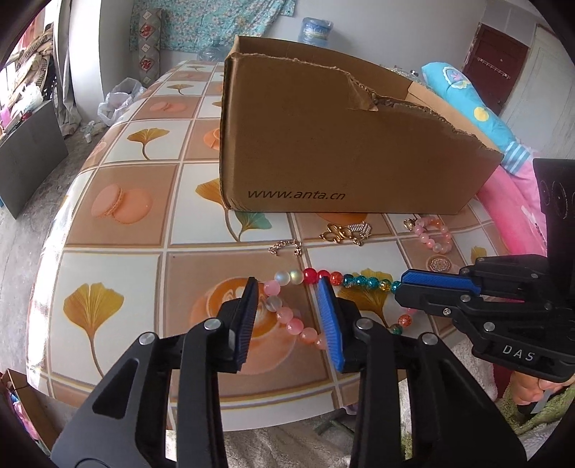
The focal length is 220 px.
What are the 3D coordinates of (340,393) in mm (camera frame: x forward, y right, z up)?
(102, 31, -98)

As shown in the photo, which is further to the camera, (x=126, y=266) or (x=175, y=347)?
(x=126, y=266)

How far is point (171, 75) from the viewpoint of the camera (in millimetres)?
363

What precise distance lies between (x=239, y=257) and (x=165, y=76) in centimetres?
49.4

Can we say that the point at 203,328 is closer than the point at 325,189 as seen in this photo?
Yes

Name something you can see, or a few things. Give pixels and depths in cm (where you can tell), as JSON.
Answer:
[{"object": "multicoloured bead bracelet", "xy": [363, 282]}, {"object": "table", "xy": [119, 252], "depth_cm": 12.2}, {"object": "gold charm", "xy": [338, 232], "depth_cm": 17.9}, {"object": "short chain", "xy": [298, 244]}, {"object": "pink bracelet", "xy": [433, 238]}, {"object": "cardboard box", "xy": [341, 144], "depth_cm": 13.9}]

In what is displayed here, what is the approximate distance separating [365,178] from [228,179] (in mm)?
105

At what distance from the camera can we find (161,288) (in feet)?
0.387

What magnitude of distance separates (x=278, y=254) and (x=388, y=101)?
0.128 meters

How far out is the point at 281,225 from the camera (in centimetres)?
17.1

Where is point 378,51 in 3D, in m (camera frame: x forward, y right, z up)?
(1.562, 0.911, 1.807)

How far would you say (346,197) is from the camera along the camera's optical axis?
0.589 ft

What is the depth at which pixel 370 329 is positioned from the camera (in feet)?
0.238

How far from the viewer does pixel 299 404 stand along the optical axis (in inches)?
3.72

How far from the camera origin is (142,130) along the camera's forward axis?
0.209 meters

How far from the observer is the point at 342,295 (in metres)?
0.145

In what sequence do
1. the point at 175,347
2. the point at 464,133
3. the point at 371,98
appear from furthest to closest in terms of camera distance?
the point at 464,133
the point at 371,98
the point at 175,347

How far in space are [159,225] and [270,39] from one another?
10.90 inches
